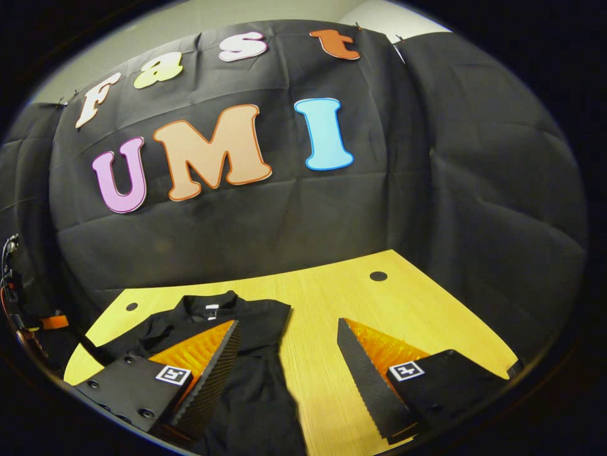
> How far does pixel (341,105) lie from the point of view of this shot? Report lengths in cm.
62.9cm
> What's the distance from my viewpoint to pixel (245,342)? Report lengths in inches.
13.4in
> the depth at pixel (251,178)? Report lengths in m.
0.636m
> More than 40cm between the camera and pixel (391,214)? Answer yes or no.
yes
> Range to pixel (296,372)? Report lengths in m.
0.279m
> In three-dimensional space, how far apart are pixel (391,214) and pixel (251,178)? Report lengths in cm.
53.2cm
